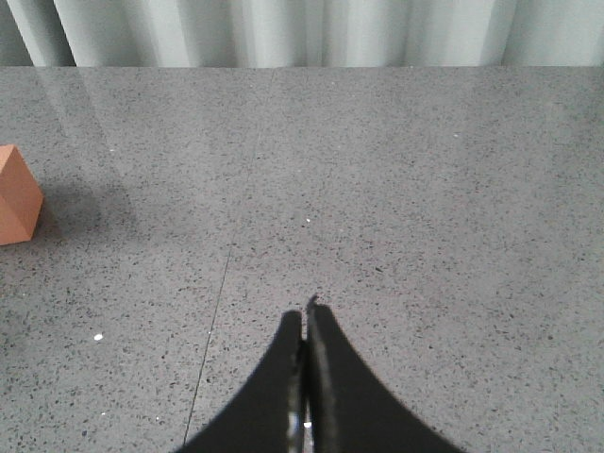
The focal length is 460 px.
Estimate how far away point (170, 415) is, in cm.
29.0
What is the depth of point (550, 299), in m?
0.346
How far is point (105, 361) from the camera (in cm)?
31.8
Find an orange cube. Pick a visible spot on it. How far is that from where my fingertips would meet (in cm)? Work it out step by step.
Where the fingertips would meet: pixel (310, 343), depth ≈ 11.7 cm
Orange cube: pixel (22, 197), depth ≈ 40.4 cm
Forward = object depth − fingertip depth = 40.4 − 11.7 = 28.7 cm
Right of the fingertips ≈ -24.1 cm
Down from the fingertips ≈ -4.7 cm
Distance = √(forward² + right² + down²) = √(28.7² + (-24.1)² + (-4.7)²) = 37.8 cm
